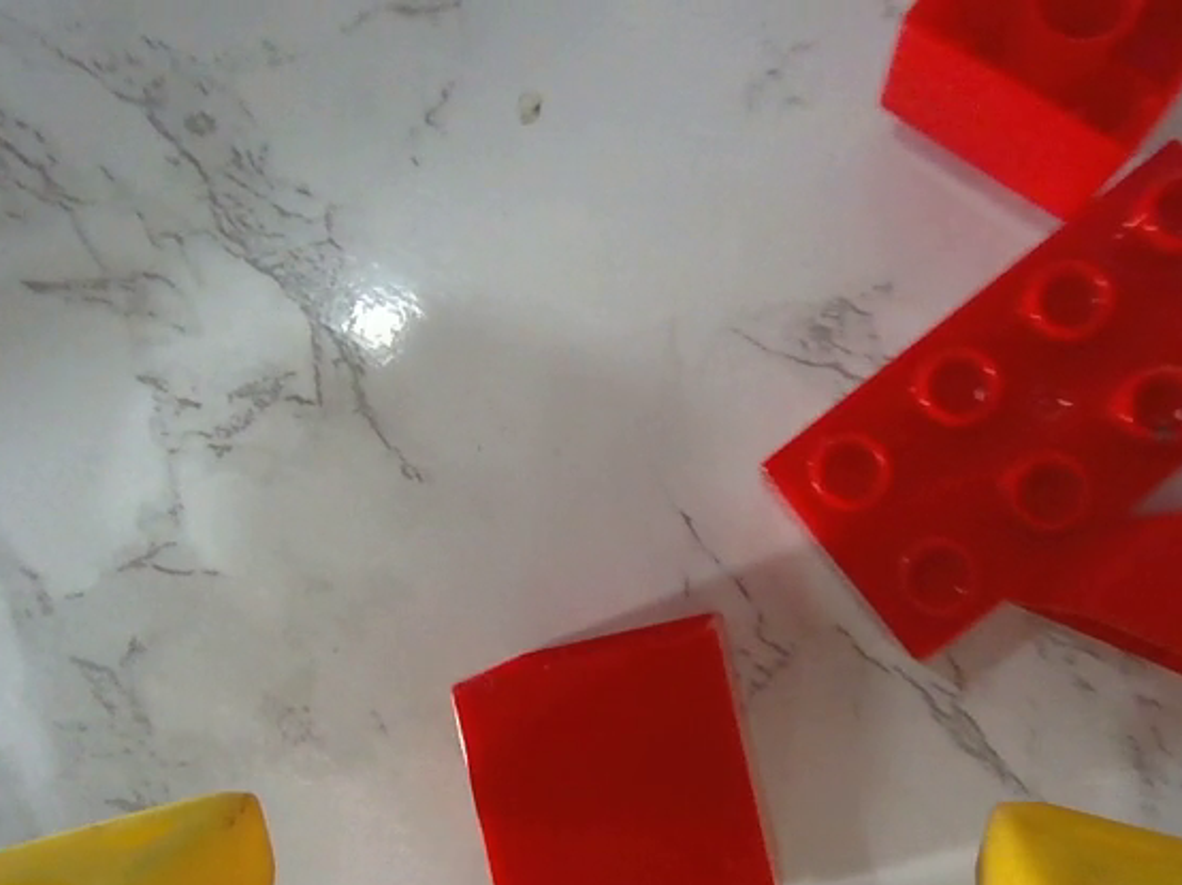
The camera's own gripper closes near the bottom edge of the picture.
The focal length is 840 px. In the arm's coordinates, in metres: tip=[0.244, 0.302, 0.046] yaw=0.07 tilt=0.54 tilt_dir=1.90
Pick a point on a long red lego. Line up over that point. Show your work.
Long red lego: pixel (1016, 436)
Spot straight below the gripper: (625, 842)
Error right in the image ≈ 0.045 m
Error up in the image ≈ 0.046 m
Image right, in the arm's axes = (cos(yaw), sin(yaw)) = (cos(0.07), sin(0.07)) = (0.998, 0.070)
Image up, in the arm's axes = (-sin(yaw), cos(yaw)) = (-0.070, 0.998)
Move = error right × image right + error up × image up = 0.045 × (0.998, 0.070) + 0.046 × (-0.070, 0.998) = (0.042, 0.049) m
Target = tip + move = (0.244, 0.302) + (0.042, 0.049) = (0.286, 0.351) m
Length of the move = √(0.042² + 0.049²) = 0.065 m
Lined up before moving (within 0.02 m)? 0.065 ≥ 0.02, so no
